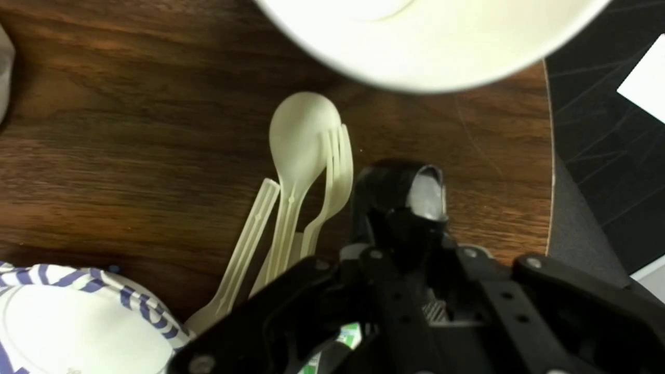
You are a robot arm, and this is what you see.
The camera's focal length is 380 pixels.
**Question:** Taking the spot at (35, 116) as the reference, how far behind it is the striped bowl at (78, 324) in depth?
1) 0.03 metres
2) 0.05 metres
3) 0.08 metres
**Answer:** 2

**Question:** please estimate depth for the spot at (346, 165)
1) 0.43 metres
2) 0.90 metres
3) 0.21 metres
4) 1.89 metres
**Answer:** 3

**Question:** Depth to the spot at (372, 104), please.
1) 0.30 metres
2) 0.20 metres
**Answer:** 2

